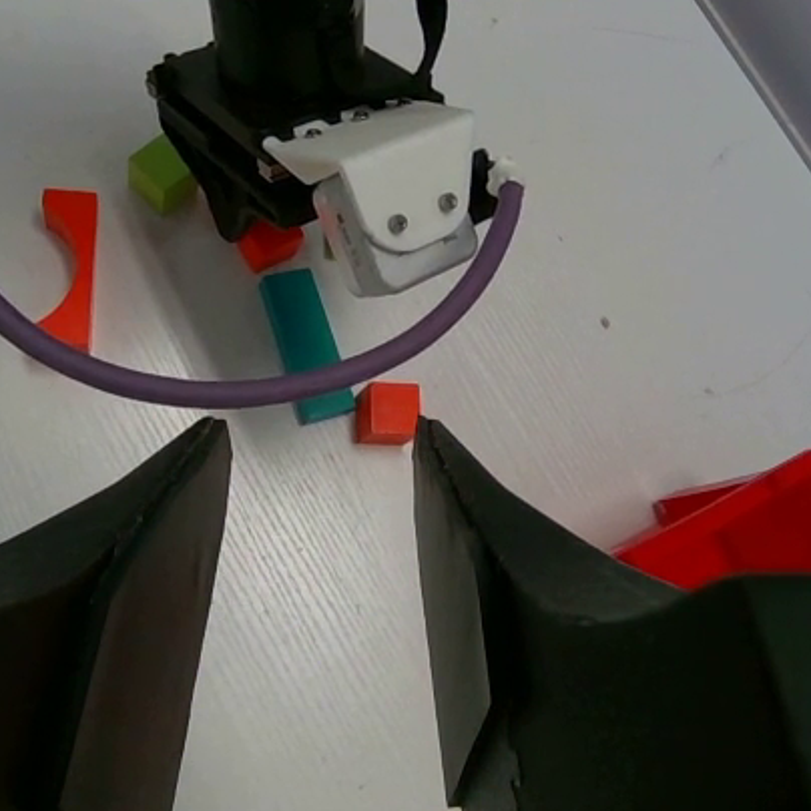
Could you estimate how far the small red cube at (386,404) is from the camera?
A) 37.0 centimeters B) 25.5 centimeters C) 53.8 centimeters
A
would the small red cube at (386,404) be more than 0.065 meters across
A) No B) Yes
A
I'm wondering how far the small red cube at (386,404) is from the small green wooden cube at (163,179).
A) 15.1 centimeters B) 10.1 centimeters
A
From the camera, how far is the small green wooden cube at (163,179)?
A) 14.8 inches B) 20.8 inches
A
